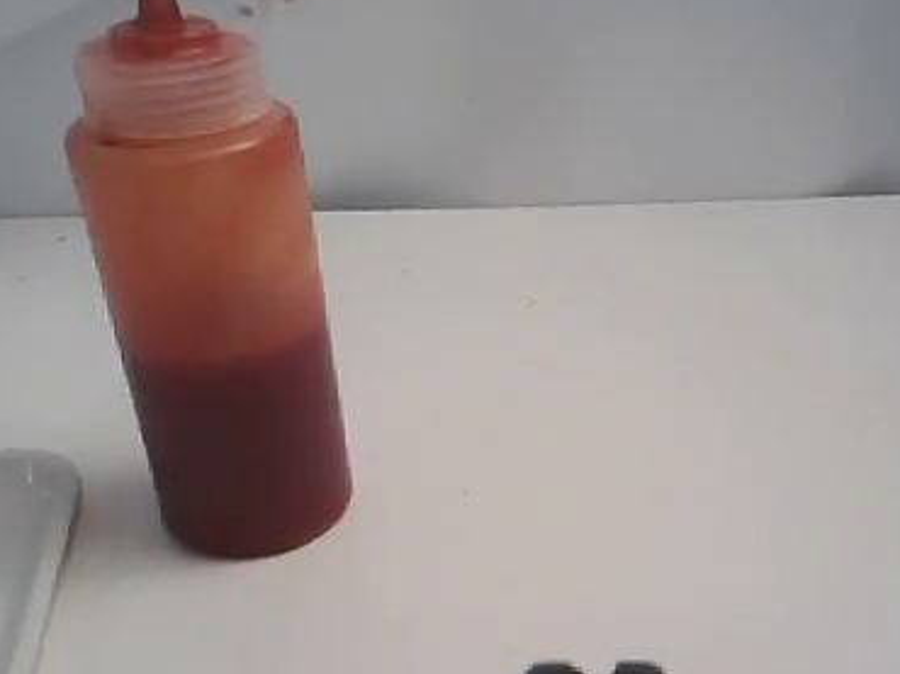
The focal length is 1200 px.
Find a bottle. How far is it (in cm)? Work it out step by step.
Pixel: (215, 307)
Opposite edges: (101, 274), (311, 221)
Size in the image = sqrt((311 - 101)**2 + (274 - 221)**2) = 217 px
Physical size ~ 7.1 cm
Depth = focal length * physical size / size in the image = 1200 * 7.1 / 217 = 39.3 cm
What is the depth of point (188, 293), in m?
0.394
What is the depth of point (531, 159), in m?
0.784
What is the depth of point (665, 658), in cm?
40.7
